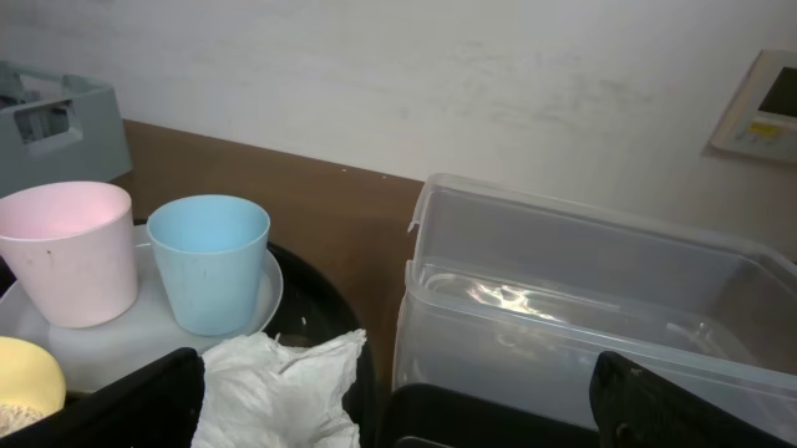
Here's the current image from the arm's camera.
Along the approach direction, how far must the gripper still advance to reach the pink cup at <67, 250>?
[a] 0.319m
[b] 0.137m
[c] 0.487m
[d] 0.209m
b
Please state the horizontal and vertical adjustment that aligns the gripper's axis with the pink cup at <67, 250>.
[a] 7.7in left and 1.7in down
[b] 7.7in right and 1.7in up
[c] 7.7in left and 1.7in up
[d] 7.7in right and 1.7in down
a
